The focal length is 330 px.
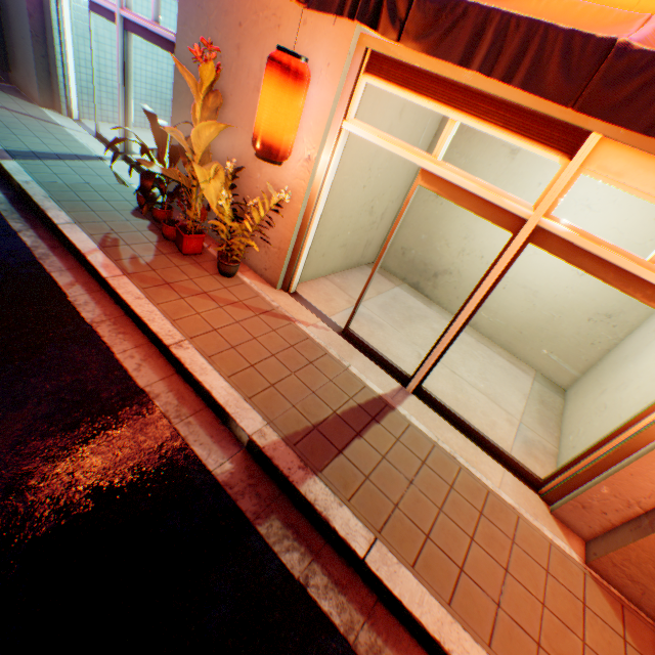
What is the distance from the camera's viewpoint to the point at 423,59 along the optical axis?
3.13 meters

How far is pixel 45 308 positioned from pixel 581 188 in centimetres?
735

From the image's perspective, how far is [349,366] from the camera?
4324 mm

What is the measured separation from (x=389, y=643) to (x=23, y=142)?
29.9ft

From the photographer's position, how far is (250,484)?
2918mm

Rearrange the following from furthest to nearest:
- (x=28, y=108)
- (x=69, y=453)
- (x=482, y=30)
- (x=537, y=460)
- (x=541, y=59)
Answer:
(x=28, y=108), (x=537, y=460), (x=69, y=453), (x=482, y=30), (x=541, y=59)

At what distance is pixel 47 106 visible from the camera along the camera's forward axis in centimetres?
780

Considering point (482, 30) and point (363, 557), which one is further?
point (363, 557)

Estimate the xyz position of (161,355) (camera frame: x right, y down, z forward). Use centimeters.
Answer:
(-186, 31, 366)

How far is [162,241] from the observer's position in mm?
5109

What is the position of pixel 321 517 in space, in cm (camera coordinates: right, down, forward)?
(-5, 159, 274)

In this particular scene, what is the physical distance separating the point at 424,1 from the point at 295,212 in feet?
8.54

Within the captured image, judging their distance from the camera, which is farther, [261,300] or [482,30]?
[261,300]

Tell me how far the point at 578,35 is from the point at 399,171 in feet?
13.6

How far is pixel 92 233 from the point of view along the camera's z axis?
15.2 ft

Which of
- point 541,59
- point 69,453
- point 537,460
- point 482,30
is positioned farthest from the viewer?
point 537,460

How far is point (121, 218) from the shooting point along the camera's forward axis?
520 centimetres

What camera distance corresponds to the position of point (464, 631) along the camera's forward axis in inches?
95.8

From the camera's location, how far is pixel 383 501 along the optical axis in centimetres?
301

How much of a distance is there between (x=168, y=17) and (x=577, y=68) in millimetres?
10377

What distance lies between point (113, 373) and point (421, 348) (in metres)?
4.19

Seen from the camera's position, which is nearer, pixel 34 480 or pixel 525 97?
pixel 34 480

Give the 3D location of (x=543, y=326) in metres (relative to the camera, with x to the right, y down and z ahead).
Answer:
(3.83, -0.01, 5.80)
